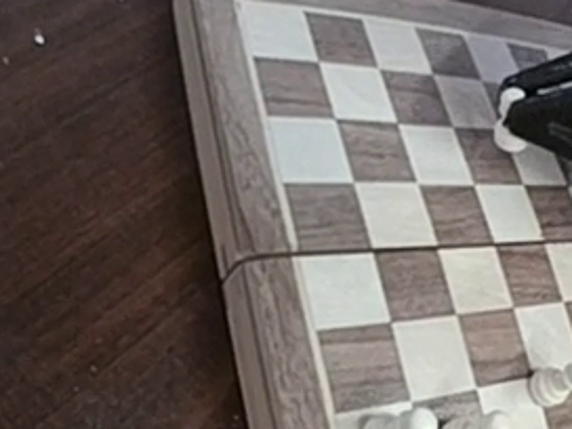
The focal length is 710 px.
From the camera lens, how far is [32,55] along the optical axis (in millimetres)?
276

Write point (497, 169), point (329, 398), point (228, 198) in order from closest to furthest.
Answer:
point (329, 398), point (228, 198), point (497, 169)

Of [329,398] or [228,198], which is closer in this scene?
[329,398]

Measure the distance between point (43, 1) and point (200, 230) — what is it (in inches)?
4.98

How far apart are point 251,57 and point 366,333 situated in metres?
0.121

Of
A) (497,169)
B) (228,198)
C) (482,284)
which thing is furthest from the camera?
(497,169)

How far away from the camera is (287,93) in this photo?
11.17 inches

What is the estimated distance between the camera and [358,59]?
1.018 ft

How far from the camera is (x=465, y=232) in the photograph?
0.287 metres

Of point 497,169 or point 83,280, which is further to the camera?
point 497,169

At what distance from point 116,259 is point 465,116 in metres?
0.172

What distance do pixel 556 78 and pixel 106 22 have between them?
19.5 cm

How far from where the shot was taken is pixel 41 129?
0.263 meters

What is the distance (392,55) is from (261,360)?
162mm

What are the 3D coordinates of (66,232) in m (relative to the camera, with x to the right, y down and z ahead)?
(-0.080, 0.006, 0.248)

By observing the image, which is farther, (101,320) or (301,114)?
(301,114)

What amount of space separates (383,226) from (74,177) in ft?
0.392

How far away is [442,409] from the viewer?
24.4cm

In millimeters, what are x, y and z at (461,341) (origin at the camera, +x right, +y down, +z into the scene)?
(67, 48, 261)

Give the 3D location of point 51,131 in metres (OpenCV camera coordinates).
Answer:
(-0.091, -0.033, 0.264)

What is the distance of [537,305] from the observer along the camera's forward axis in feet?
0.933

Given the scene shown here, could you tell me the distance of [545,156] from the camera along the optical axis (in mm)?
332

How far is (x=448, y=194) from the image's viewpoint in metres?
0.293
